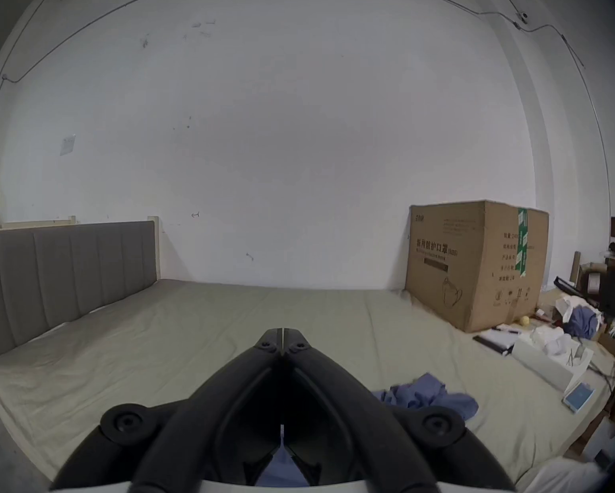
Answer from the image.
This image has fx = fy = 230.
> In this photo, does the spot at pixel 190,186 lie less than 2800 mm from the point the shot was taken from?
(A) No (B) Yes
B
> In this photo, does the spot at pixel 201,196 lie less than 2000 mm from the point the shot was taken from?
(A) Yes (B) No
A
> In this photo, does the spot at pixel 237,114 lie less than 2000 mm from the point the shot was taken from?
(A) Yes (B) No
A
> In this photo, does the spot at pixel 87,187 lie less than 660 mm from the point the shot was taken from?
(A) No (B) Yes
A
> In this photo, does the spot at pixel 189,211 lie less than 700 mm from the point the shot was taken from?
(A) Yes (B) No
B
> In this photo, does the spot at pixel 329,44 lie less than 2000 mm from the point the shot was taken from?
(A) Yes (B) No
A
